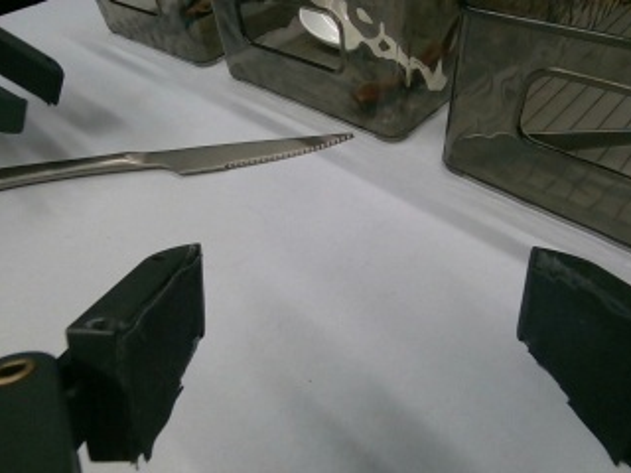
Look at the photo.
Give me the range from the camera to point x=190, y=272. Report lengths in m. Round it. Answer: Estimated at 0.08 metres.
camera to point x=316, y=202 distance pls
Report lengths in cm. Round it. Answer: Maybe 21 centimetres.
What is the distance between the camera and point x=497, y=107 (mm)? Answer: 172 millimetres, roughly.
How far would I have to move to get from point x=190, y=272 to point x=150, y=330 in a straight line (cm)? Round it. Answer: Around 2 centimetres, point to point.
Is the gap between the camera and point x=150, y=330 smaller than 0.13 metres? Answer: yes
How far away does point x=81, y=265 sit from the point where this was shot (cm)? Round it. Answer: Close to 20 centimetres.
